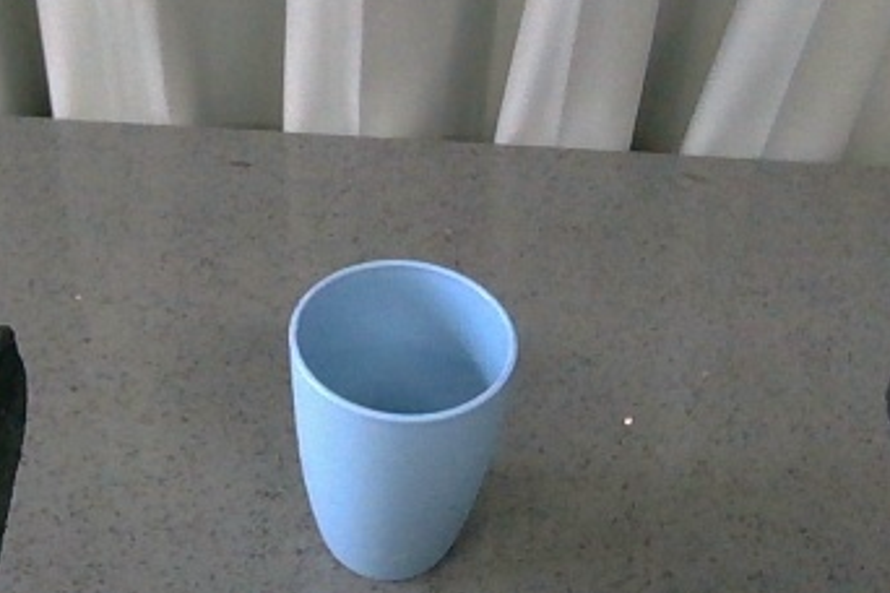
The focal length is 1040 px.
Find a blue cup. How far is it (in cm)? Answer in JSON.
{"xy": [399, 420], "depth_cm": 32.1}
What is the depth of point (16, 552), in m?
0.397
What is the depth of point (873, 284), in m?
0.548
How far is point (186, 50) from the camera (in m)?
0.650
